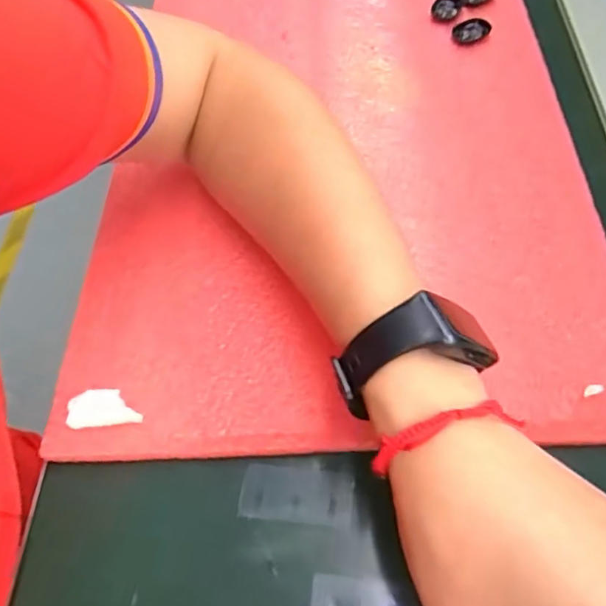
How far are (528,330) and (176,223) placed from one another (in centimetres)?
19.3

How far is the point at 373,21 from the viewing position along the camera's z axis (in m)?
0.408

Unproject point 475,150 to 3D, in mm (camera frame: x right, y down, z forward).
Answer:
(104, -92, 345)

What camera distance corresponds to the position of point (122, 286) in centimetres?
31.0

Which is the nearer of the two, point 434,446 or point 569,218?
point 434,446

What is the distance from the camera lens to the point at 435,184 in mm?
337

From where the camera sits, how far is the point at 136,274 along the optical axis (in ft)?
1.029

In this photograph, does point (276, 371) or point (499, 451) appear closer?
point (499, 451)

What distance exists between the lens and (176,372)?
28.1 cm

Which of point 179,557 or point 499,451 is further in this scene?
point 179,557

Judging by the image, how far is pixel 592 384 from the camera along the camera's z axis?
0.863ft

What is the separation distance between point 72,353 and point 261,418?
3.88 inches

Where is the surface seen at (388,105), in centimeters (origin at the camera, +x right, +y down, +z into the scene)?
(5.4, -12.6, 36.4)

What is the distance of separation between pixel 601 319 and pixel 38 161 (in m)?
0.262

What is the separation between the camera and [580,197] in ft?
1.039

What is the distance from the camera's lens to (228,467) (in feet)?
0.874

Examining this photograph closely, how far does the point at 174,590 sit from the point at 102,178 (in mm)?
197

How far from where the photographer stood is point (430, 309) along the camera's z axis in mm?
206

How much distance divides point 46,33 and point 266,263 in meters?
0.146

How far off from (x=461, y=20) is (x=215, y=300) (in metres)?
0.268

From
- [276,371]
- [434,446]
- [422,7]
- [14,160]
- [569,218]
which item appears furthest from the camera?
[422,7]

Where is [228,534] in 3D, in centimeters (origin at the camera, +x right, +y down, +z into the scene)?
(-3.1, 9.5, 25.3)

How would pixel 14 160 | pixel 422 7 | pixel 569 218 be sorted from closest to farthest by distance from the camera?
pixel 14 160 → pixel 569 218 → pixel 422 7
